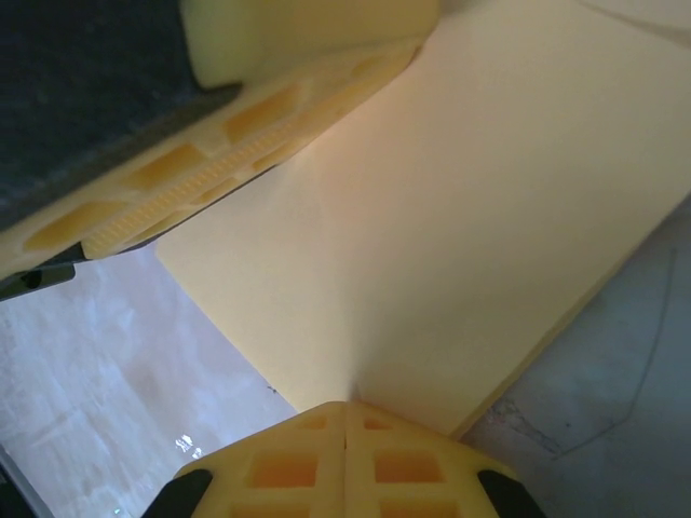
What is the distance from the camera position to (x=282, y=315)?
99 millimetres

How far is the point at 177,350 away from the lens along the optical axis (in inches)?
5.21

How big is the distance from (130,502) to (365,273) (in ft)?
0.58

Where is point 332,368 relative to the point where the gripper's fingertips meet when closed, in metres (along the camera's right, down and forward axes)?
(-0.004, -0.012, 0.000)

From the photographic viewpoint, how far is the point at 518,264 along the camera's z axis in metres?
0.07

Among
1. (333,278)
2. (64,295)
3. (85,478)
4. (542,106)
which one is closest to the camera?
(542,106)

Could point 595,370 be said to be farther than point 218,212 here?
No

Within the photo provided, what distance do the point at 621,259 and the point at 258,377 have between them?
8.6cm

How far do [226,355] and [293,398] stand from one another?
2.6 centimetres

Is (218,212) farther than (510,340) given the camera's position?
Yes

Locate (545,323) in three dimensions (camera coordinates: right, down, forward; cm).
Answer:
(3.0, 0.9, 6.4)

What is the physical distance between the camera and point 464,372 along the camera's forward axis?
7.4 centimetres

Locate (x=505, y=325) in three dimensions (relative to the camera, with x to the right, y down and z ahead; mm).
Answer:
(26, 10, 68)

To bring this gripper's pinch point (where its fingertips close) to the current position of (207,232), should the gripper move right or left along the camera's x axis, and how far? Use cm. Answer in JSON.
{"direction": "left", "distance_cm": 3.6}

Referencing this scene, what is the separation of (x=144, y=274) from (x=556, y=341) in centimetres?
12.0

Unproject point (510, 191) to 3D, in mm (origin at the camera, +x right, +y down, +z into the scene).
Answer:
(25, -11, 63)

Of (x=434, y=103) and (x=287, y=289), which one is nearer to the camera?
(x=434, y=103)

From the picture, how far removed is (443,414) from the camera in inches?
3.08

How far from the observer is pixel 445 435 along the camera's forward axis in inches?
3.09

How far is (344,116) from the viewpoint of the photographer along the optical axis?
0.08m

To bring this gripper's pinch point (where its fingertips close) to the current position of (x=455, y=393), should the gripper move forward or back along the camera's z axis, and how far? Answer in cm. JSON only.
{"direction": "back", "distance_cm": 1.7}

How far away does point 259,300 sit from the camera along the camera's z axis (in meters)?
0.10

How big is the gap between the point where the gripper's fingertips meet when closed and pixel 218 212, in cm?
5.9

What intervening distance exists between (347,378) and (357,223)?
3.4 cm

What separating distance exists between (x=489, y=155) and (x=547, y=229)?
0.55 inches

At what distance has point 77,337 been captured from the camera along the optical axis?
0.18 m

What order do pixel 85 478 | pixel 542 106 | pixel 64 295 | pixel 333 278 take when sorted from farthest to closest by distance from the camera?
pixel 85 478
pixel 64 295
pixel 333 278
pixel 542 106
